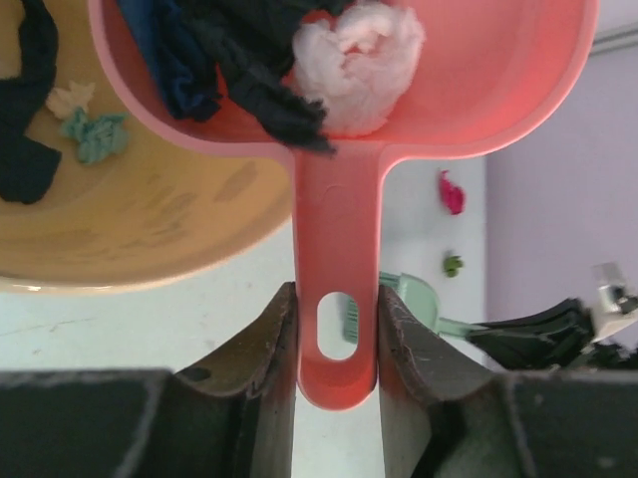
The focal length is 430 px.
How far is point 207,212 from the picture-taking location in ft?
0.76

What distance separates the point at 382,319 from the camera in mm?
113

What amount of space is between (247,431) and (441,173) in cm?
71.0

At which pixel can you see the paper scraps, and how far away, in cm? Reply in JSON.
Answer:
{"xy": [352, 51], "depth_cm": 12.5}

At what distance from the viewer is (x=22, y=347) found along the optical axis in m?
0.33

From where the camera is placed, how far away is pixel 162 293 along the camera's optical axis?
1.313ft

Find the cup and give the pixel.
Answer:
(123,240)

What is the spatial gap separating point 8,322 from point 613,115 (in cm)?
86.7

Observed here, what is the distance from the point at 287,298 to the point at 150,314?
1.009 ft

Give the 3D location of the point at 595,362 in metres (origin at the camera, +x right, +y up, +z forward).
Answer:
(0.296, -0.133, 0.436)

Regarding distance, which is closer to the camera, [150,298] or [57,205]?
[57,205]

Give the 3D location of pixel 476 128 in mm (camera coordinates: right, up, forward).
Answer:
(47, 33, 124)

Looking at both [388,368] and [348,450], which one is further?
[348,450]

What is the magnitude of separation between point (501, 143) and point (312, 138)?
0.05 m

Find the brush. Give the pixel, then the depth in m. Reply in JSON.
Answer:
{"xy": [416, 293], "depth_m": 0.492}

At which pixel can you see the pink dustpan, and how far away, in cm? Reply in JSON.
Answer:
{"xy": [481, 111], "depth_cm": 12.8}

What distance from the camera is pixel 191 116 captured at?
0.436 feet

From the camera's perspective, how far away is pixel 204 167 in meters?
0.28

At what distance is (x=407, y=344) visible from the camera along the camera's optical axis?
0.09 meters

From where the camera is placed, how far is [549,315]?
1.510 ft

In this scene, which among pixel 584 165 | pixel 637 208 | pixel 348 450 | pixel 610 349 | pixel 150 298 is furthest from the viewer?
pixel 584 165
